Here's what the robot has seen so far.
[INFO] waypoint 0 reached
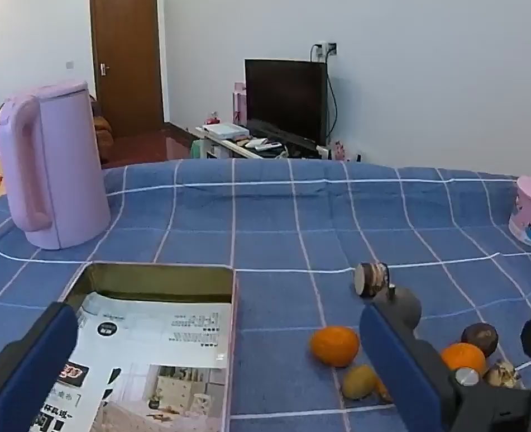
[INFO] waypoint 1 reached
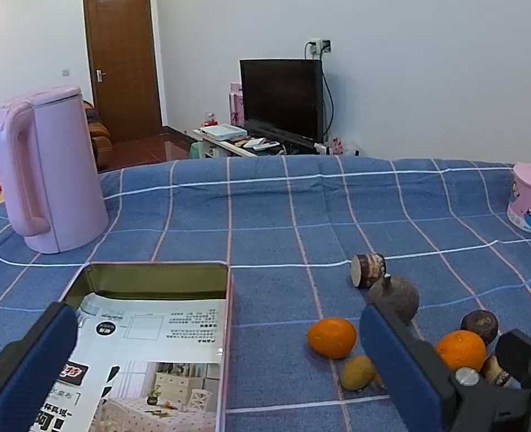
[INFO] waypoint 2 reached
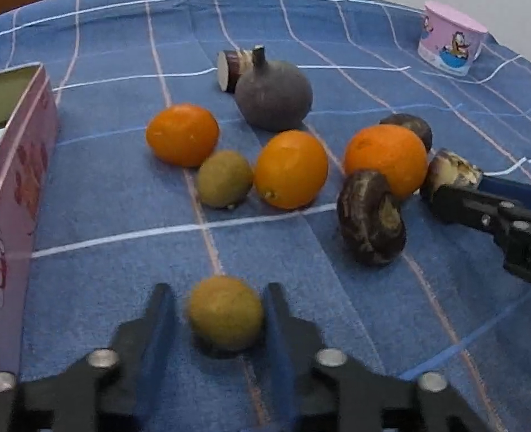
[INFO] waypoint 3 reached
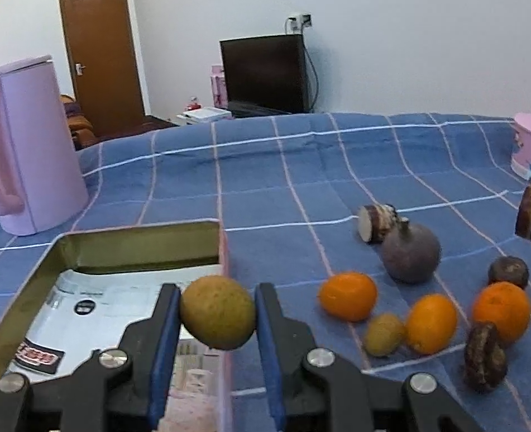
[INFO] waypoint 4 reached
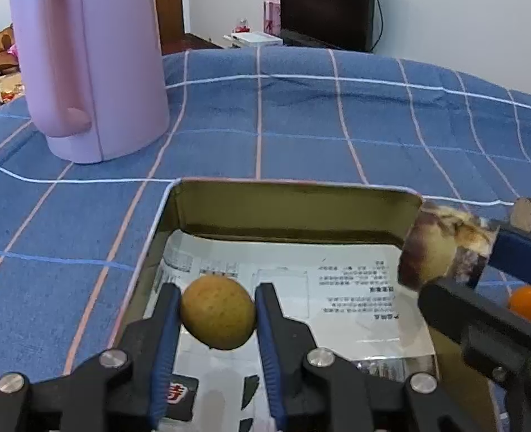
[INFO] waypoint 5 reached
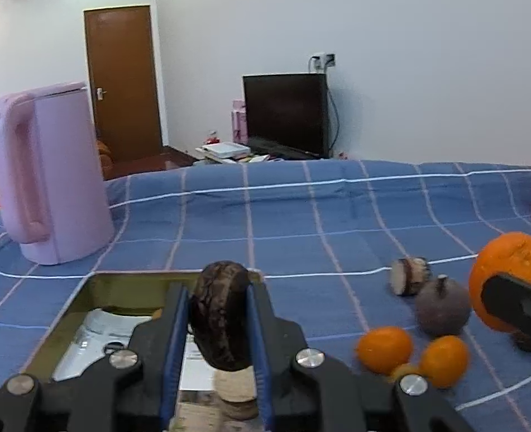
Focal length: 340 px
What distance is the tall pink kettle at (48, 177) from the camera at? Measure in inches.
12.7

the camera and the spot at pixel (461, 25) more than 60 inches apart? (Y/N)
N

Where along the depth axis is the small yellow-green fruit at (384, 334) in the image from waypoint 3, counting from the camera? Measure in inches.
7.5

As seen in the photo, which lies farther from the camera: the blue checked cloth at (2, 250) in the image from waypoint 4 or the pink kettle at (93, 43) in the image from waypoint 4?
pink kettle

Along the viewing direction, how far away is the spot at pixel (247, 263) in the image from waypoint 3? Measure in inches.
11.4

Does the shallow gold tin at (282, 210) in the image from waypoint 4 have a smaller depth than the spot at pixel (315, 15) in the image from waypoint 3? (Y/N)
Y

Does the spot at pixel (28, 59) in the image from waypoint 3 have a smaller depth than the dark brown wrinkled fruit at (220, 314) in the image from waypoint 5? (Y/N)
N

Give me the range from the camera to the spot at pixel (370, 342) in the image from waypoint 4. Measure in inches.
6.5

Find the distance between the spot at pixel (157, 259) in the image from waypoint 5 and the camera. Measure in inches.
14.5

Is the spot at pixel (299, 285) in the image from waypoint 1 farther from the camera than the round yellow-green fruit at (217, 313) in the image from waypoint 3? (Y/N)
Y

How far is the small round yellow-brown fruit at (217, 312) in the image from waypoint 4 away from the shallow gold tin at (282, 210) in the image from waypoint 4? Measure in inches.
4.4

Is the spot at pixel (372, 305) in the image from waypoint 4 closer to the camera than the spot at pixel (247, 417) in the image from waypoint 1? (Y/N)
Y

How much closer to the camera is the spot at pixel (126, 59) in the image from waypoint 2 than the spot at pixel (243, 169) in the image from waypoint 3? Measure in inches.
6.3

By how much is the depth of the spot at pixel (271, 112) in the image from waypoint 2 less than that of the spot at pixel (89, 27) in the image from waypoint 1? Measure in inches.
121.2

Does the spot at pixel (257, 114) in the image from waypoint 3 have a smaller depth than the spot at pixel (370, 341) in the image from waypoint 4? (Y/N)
N

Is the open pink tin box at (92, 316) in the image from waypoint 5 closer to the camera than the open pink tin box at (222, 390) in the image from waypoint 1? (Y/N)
N

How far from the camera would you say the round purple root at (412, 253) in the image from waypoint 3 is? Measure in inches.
9.4

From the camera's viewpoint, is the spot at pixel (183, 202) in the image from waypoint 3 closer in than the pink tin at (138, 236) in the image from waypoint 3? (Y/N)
N

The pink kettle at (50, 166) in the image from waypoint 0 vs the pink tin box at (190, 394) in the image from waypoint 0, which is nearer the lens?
pink tin box

